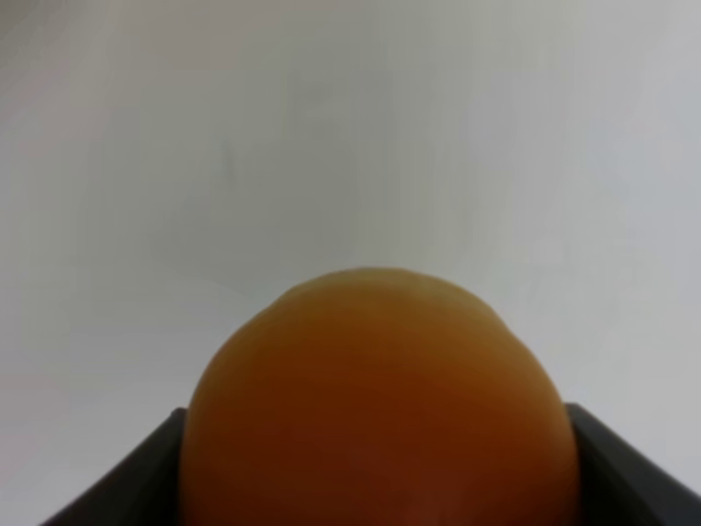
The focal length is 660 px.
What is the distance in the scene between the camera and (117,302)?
0.185 metres

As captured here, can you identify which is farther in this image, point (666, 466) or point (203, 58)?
point (666, 466)

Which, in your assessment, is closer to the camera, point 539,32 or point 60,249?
point 539,32

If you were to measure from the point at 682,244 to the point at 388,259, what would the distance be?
0.244ft

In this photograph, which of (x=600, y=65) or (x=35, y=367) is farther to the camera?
(x=35, y=367)

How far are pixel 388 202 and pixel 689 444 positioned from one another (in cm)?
11.1

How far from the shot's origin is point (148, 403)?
0.642 feet

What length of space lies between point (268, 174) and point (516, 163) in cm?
6.2

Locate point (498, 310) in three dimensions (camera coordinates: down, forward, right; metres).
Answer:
(0.014, 0.179, 0.040)

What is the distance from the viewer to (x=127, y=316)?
7.32 inches

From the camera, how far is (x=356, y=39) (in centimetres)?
15.6

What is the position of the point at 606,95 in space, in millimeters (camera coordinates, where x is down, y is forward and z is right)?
(-39, 158, 61)

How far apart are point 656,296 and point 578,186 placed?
3.7cm

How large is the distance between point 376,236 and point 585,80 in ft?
0.204

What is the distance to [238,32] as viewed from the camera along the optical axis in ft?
0.515

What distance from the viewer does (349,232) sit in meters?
0.174

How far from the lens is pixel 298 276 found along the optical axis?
0.588ft

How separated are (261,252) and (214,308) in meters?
0.022

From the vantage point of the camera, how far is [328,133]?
165 mm

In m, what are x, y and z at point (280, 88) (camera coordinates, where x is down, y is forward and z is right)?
(-0.042, 0.161, -0.016)

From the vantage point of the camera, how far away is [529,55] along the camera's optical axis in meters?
0.156
